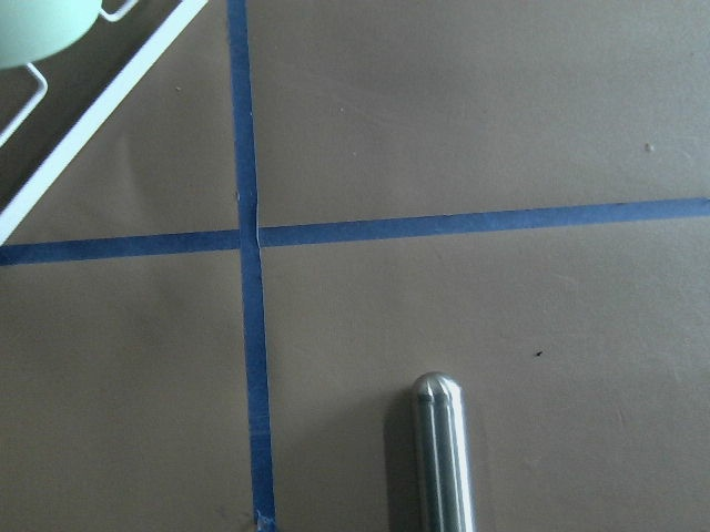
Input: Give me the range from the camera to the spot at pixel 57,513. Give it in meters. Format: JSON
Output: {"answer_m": 0.235}
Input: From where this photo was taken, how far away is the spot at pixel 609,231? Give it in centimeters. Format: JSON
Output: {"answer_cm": 26.0}
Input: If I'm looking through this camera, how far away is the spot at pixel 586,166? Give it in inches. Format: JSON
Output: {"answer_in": 10.4}
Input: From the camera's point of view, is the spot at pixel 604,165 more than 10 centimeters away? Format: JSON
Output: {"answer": true}
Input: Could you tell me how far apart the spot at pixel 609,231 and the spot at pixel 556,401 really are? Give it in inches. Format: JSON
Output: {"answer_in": 3.5}
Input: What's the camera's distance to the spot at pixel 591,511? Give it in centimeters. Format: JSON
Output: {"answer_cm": 24.5}
